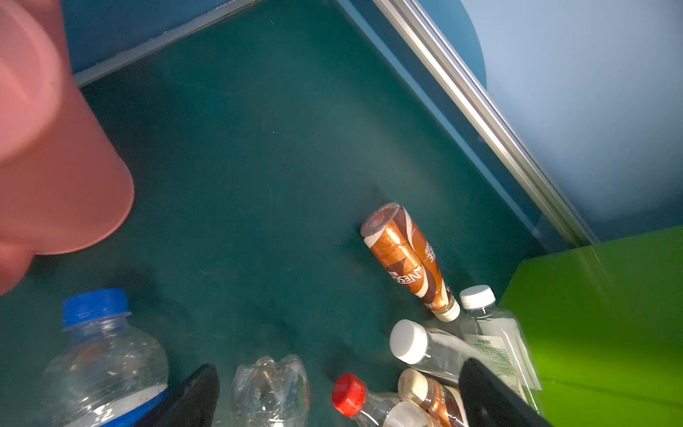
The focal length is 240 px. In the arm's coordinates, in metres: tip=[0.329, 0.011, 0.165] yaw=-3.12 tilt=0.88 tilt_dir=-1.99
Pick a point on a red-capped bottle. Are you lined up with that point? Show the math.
Red-capped bottle: pixel (347, 393)
Spot straight below the gripper: (258, 339)
Offset right in the image ≈ 0.071 m
Offset up in the image ≈ -0.042 m
Image right, in the arm's axes = (cos(yaw), sin(yaw)) = (cos(-3.12), sin(-3.12)) = (-1.000, -0.022)
Image up, in the arm's axes = (-sin(yaw), cos(yaw)) = (0.022, -1.000)
Move = offset right × image right + offset up × image up = 0.071 × (-1.000, -0.022) + (-0.042) × (0.022, -1.000) = (-0.072, 0.040) m
Goal = tip + move = (0.329, 0.011) + (-0.072, 0.040) = (0.257, 0.051) m
Length of the move = √((-0.072)² + 0.040²) = 0.082 m
Lined up (within 0.02 m)? 0.082 ≥ 0.02, so no
